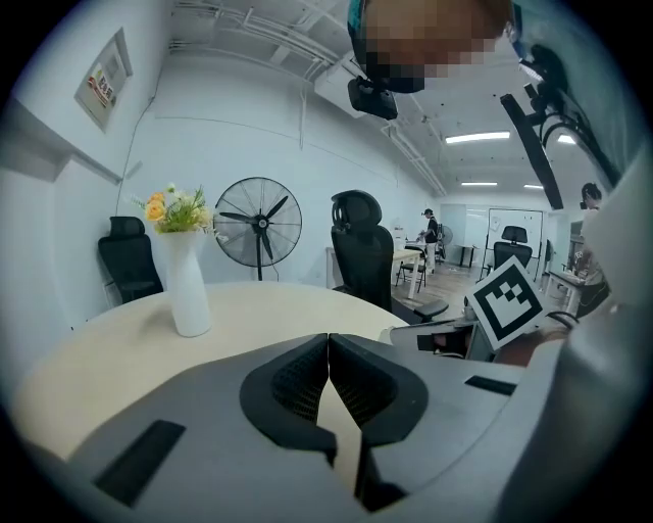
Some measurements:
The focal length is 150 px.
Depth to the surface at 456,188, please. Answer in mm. 4586 mm
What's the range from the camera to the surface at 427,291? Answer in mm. 2663 mm
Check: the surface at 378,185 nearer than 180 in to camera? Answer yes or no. Yes
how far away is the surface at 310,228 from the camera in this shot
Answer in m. 2.009 m
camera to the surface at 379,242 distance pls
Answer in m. 0.569 m
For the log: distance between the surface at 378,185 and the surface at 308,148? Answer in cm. 167.3 cm
